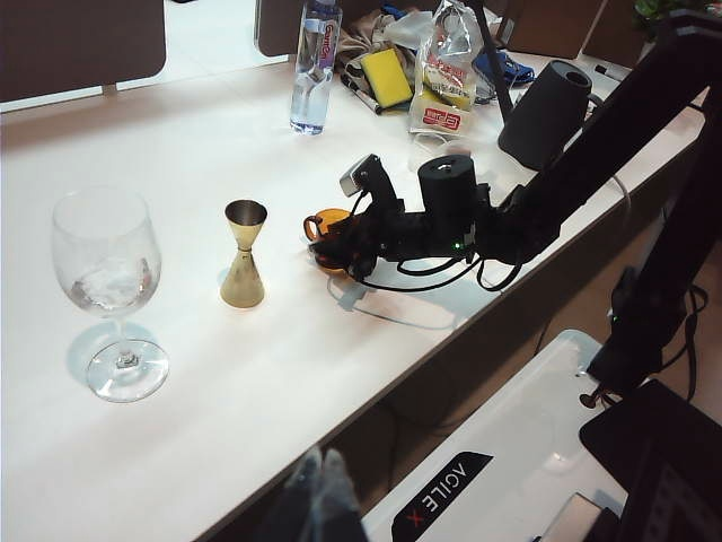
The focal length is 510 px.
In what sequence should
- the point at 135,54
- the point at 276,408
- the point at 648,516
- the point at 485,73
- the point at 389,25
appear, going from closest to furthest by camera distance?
the point at 648,516 → the point at 276,408 → the point at 135,54 → the point at 389,25 → the point at 485,73

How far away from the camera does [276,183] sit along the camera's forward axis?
0.792 m

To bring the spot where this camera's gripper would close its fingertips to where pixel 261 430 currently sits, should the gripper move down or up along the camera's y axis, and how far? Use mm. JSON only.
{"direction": "down", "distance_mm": 116}

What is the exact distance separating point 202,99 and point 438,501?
775mm

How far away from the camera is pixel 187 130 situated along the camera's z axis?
2.769 feet

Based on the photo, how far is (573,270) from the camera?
2.001m

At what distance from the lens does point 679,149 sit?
1.225 meters

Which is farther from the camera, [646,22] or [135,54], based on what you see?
[646,22]

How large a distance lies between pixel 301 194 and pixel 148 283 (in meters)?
0.399

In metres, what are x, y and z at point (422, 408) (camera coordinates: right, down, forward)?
(0.143, 0.375, 1.413)

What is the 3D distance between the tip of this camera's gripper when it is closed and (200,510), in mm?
403

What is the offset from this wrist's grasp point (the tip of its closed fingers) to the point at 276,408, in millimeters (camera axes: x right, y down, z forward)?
(-86, 100, 425)

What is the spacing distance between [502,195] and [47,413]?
27.99 inches

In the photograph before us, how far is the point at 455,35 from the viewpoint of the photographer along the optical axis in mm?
976

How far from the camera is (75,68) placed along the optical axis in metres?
0.785

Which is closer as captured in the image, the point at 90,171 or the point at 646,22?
the point at 90,171

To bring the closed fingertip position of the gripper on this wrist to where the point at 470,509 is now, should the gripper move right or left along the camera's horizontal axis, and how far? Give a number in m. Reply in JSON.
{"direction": "right", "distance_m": 0.105}

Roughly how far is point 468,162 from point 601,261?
68.83 inches

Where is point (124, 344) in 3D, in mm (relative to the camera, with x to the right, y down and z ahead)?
(-253, 75, 530)

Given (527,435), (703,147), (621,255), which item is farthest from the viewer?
(621,255)

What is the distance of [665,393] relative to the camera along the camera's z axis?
0.641 m

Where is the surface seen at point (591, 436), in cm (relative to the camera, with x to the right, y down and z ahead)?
(24.7, 18.3, 57.5)

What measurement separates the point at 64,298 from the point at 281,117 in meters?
0.516

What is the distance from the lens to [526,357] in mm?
1629

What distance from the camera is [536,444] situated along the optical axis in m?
0.560

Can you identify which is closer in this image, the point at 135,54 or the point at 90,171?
the point at 90,171

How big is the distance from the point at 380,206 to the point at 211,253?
0.744 feet
